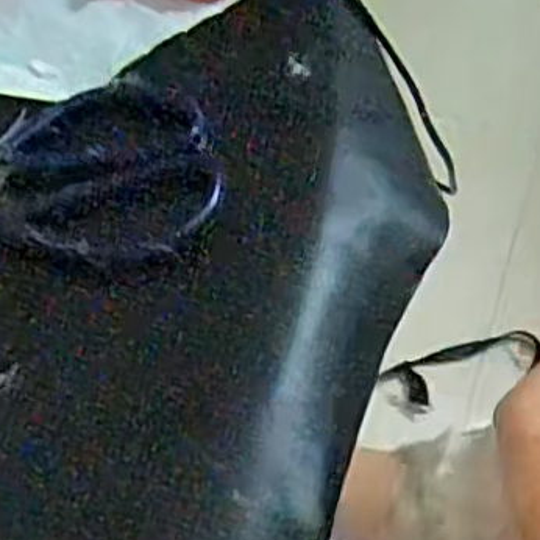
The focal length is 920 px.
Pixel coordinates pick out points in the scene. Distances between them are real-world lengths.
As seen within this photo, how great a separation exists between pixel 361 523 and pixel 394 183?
0.388m

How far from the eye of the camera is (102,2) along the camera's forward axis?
43.4cm

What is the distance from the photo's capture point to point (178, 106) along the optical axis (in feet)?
1.295

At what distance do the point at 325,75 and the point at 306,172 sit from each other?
0.053m

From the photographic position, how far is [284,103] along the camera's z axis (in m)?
0.399

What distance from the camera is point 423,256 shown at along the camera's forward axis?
38.9cm

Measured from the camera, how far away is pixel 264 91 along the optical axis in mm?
399

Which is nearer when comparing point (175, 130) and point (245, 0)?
point (175, 130)

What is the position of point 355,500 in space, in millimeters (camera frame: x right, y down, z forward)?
(65, 176, 712)

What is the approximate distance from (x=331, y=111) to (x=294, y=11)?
0.190 ft

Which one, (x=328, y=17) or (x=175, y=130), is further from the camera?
(x=328, y=17)

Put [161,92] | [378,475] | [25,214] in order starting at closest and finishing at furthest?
1. [25,214]
2. [161,92]
3. [378,475]

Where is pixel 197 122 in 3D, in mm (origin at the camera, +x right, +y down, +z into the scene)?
(-31, -62, 390)

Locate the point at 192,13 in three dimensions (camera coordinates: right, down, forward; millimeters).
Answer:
(-36, -119, 427)

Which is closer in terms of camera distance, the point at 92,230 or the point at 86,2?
the point at 92,230

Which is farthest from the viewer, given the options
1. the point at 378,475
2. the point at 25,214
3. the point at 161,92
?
the point at 378,475

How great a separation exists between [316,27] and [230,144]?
80 millimetres

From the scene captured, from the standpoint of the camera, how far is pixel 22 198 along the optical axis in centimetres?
36.2

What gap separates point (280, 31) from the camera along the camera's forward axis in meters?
0.416

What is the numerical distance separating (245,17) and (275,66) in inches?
1.27

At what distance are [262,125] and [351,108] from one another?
0.043 m

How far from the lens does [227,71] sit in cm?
40.2

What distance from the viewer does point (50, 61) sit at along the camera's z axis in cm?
41.3
